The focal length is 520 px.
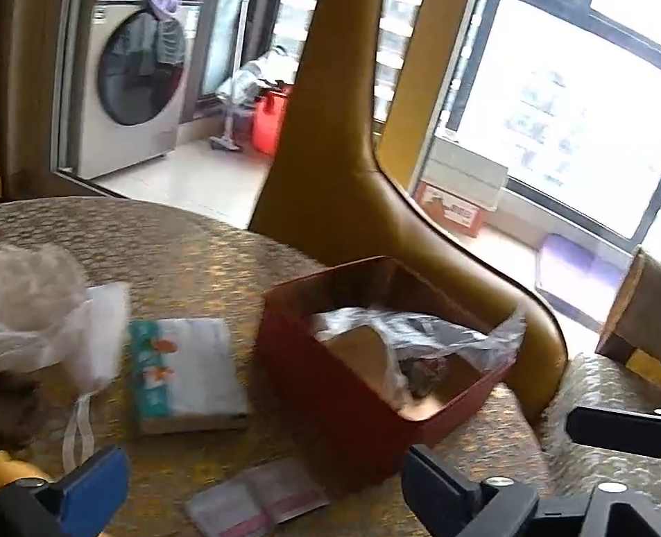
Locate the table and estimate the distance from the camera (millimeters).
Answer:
(202, 257), 578 millimeters

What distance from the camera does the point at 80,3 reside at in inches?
53.47

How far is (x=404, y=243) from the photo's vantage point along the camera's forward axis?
84.8 centimetres

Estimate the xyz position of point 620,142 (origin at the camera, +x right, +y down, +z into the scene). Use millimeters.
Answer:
(1430, -645, 2204)

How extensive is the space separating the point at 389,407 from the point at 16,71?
1490mm

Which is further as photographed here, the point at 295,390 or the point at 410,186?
the point at 410,186

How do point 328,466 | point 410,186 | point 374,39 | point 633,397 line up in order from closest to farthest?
point 328,466
point 633,397
point 374,39
point 410,186

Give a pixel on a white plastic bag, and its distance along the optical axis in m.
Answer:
(8, 310), 0.381 m

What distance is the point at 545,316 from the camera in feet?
2.766

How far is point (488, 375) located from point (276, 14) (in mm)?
2691

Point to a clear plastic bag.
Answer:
(437, 338)

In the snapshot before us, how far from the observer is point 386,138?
1059mm

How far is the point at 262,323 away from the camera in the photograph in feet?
1.470

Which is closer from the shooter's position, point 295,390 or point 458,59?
point 295,390

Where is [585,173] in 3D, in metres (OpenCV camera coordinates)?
(1.283, -0.497, 2.345)

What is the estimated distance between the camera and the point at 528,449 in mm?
458

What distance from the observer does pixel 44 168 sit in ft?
4.777

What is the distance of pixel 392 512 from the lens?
35.6cm

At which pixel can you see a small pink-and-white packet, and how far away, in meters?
(257,506), 0.324 meters

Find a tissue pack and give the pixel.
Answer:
(187, 374)

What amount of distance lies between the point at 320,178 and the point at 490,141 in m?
1.860

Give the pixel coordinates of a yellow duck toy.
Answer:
[14, 470]

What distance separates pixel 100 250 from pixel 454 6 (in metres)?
0.792
